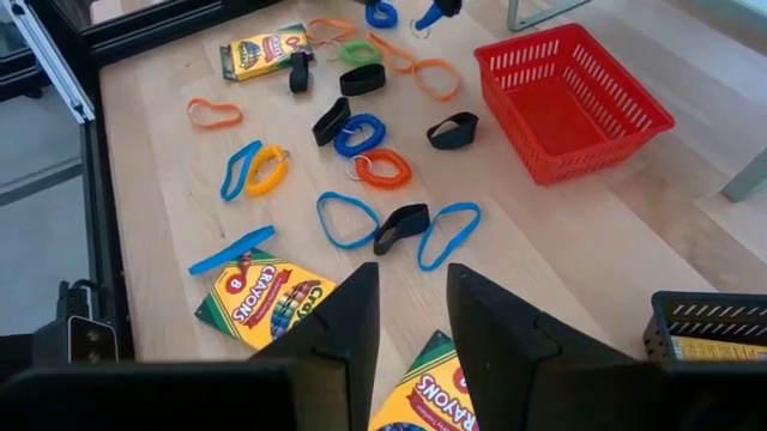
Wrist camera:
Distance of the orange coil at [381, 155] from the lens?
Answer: 15.4 in.
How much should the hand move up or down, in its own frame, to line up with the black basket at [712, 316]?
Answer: 3.6 in down.
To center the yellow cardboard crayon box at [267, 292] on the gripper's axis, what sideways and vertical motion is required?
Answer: 4.1 in to the left / 4.5 in down.
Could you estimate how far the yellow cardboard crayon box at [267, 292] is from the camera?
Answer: 12.4 in.
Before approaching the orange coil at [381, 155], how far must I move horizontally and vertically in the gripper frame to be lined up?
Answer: 0.4 in to the left / 1.0 in down.
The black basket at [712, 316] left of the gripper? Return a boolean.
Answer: False
